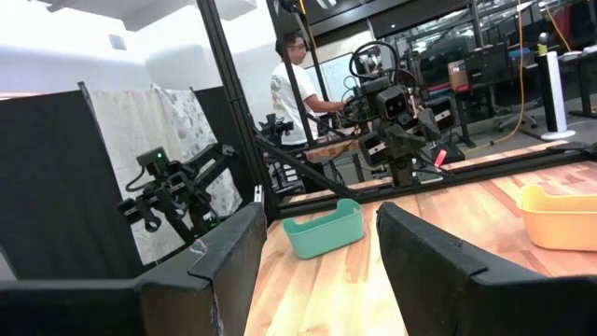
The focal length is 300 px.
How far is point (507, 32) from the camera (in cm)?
379.6
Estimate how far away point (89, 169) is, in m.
2.299
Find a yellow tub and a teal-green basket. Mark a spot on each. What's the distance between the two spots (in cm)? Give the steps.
Yellow tub: at (558, 216), depth ≈ 36.8 cm
Teal-green basket: at (318, 236), depth ≈ 55.7 cm
Offset across the image ≈ 29.0 cm
Depth offset = 55.7 - 36.8 = 18.9 cm
Straight-line distance = sqrt(offset across the image^2 + depth offset^2) = sqrt(29.0^2 + 18.9^2) = 34.6 cm
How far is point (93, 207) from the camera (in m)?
2.249
